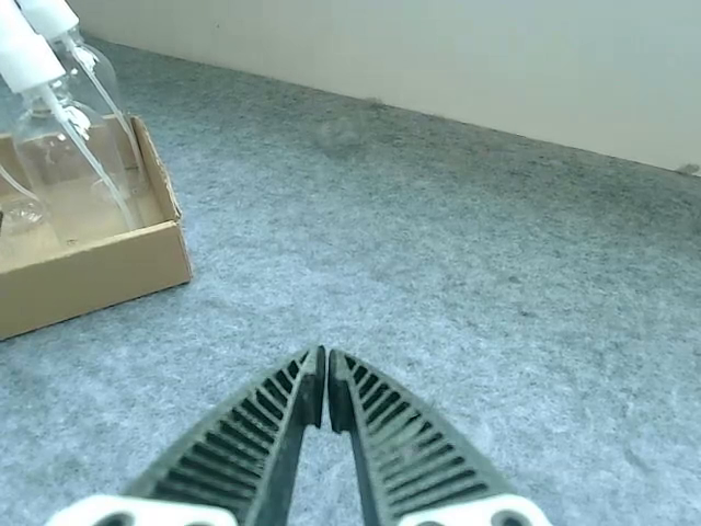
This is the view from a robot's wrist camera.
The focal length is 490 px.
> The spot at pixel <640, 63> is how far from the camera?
Along the camera's viewing axis, the spot at pixel <640, 63> is 35.5 centimetres out.
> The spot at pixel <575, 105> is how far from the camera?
Along the camera's viewing axis, the spot at pixel <575, 105> is 39.2 centimetres out.
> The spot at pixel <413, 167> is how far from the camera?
Along the camera's viewing axis, the spot at pixel <413, 167> is 38.0 centimetres out.
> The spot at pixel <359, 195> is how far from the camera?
Along the camera's viewing axis, the spot at pixel <359, 195> is 34.9 centimetres out.
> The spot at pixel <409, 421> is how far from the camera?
Along the camera's viewing axis, the spot at pixel <409, 421> is 10.0 centimetres out.
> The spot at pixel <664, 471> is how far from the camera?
Along the camera's viewing axis, the spot at pixel <664, 471> is 19.9 centimetres out.
